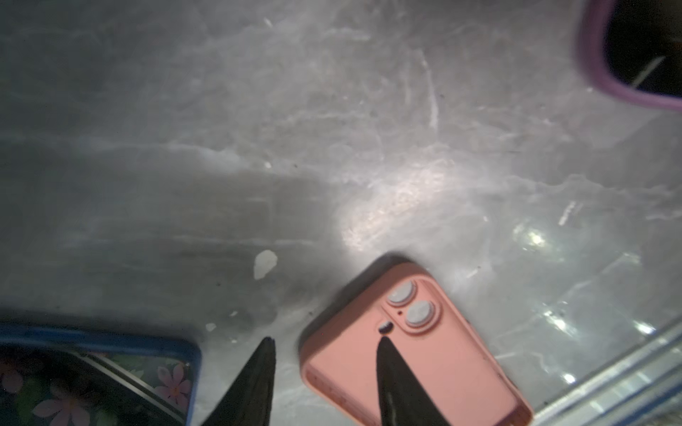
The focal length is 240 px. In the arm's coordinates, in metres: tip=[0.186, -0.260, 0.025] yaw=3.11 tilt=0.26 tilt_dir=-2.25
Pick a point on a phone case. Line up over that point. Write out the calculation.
Phone case: at (470, 389)
Spot straight below the gripper: (320, 322)
Offset right in the picture ≈ 0.091 m
Offset up in the picture ≈ -0.059 m
Picture right, in the arm's axes = (cos(yaw), sin(yaw)) = (cos(3.11), sin(3.11)) = (-1.000, 0.032)
Picture up, in the arm's axes = (-sin(yaw), cos(yaw)) = (-0.032, -1.000)
Move = offset right * picture right + offset up * picture up = 0.091 * (-1.000, 0.032) + (-0.059) * (-0.032, -1.000) = (-0.089, 0.062) m
Goal = tip + move = (0.186, -0.260) + (-0.089, 0.062) = (0.097, -0.198) m
Distance to move = sqrt((-0.089)^2 + 0.062^2) = 0.108 m
Lined up before the move (within 0.02 m)? 0.108 >= 0.02, so no
